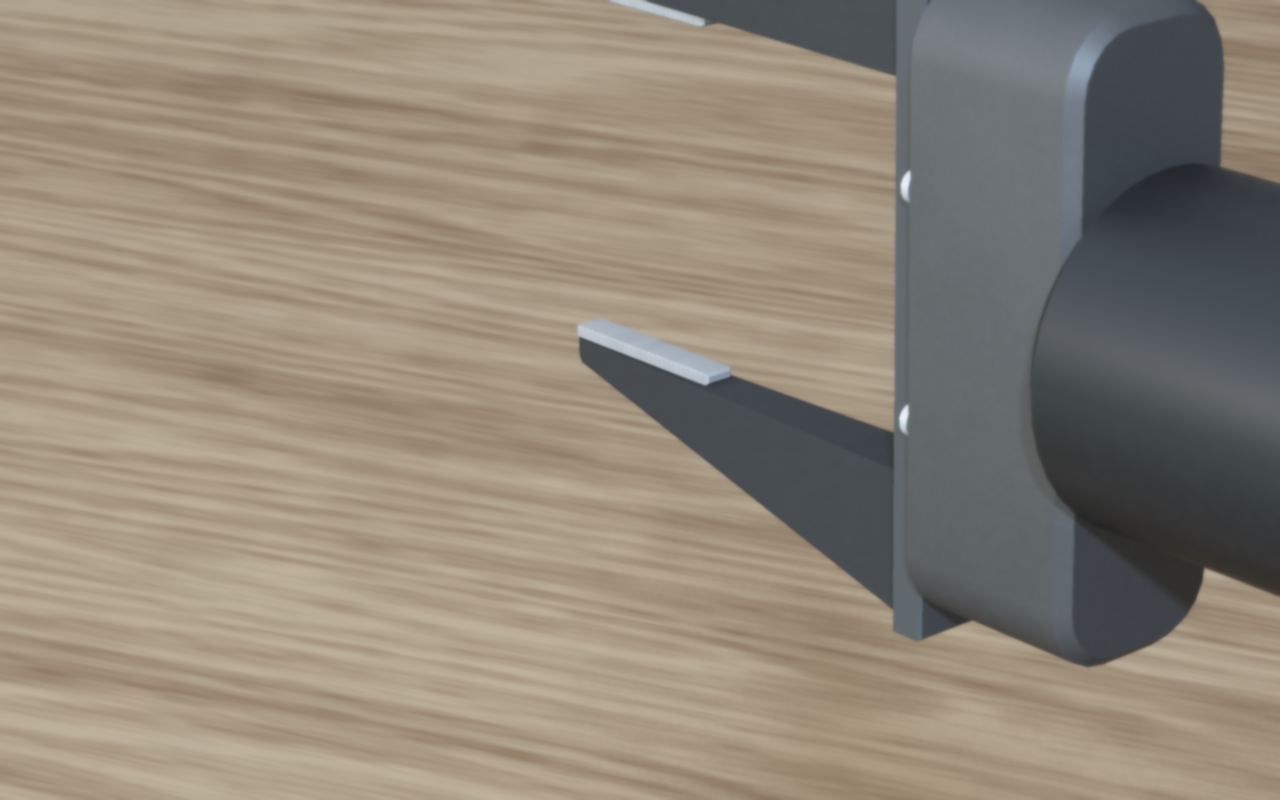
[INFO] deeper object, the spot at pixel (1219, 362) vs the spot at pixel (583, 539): spot at pixel (583, 539)
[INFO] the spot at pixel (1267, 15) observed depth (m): 2.06
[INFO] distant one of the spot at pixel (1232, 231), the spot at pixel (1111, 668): spot at pixel (1111, 668)
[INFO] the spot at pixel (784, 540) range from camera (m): 1.81
